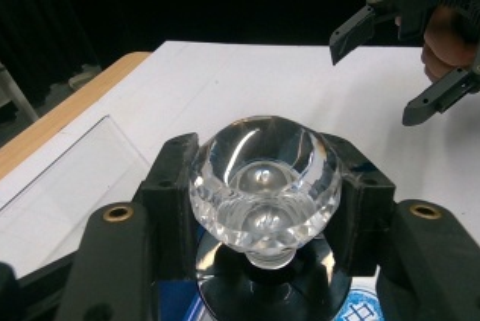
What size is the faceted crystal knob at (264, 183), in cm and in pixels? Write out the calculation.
Real span ≈ 4.1 cm
Endpoints: (217, 133), (313, 235)
Span in the image = √((313 − 217)² + (235 − 133)²) = 140 px
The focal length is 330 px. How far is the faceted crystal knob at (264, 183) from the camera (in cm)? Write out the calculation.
Depth = focal length × real span / span in the image = 330 × 4.1 / 140 = 9.7 cm
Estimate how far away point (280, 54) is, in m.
0.505
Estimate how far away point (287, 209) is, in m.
0.087
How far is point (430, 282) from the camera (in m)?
0.060
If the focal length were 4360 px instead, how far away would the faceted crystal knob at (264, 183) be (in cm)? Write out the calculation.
Depth = focal length × real span / span in the image = 4360 × 4.1 / 140 = 127.7 cm
